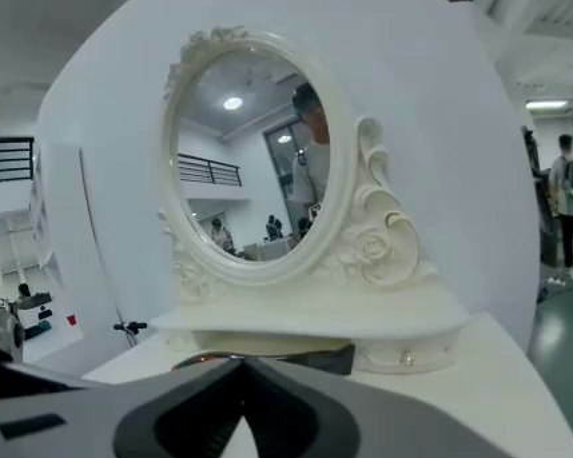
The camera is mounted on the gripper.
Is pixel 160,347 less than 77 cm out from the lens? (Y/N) Y
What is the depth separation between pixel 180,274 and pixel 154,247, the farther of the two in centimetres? Roughly 9.7 cm
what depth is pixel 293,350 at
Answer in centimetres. Roughly 38.7 cm
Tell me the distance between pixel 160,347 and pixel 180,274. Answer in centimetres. Roughly 24.4 cm
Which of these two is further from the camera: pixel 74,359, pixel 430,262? Pixel 74,359
